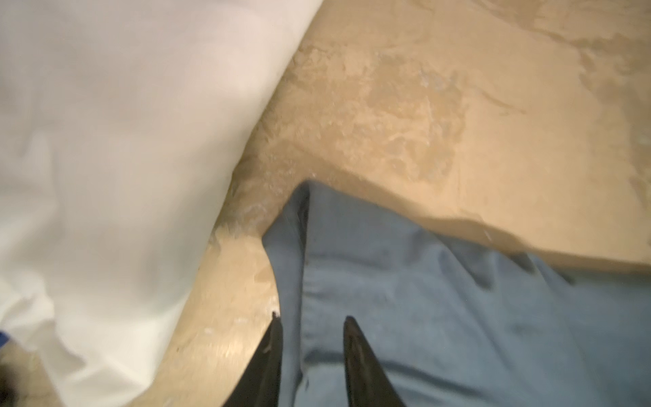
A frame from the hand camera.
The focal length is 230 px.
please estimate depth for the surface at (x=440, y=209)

About 6.4 inches.

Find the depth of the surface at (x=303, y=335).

About 6.3 inches.

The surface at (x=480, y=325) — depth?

About 6.1 inches.

